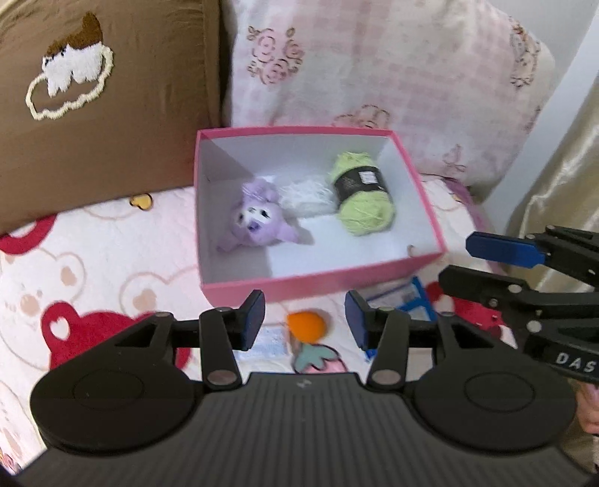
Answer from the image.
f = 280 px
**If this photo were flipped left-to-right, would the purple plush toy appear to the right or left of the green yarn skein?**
Right

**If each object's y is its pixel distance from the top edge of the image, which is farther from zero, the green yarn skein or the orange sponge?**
The orange sponge

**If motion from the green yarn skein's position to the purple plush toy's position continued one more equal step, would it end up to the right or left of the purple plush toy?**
Left

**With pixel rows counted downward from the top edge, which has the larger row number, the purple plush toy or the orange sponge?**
The orange sponge

